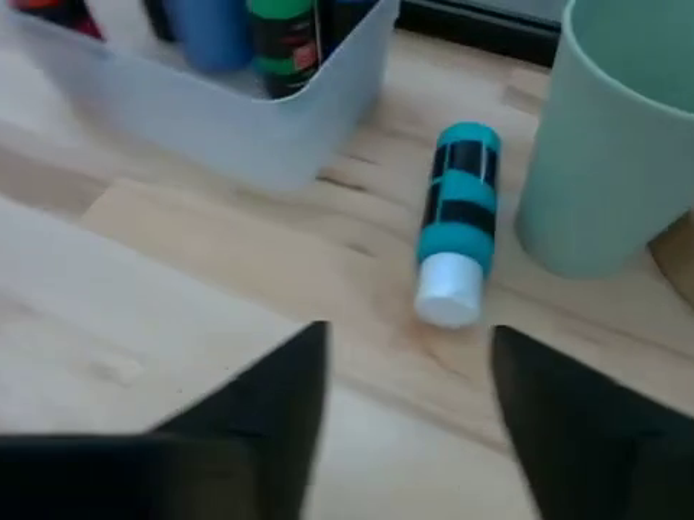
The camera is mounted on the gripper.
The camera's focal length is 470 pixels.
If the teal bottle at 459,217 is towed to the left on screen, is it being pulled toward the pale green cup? No.
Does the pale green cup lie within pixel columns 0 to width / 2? No.
